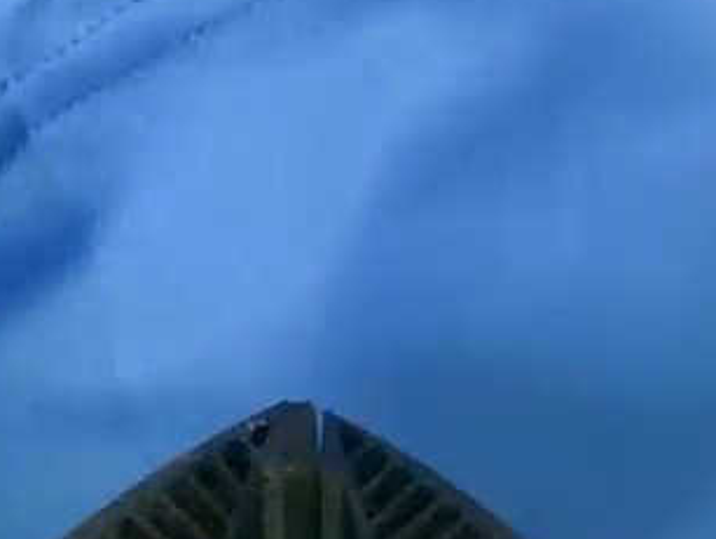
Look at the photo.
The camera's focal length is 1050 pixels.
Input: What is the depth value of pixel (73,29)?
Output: 13.4 centimetres
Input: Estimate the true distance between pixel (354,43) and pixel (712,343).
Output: 6.4 centimetres
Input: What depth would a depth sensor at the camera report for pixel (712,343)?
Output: 14.6 centimetres
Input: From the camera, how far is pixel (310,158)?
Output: 13.9 centimetres
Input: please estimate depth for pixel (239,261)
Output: 14.2 centimetres
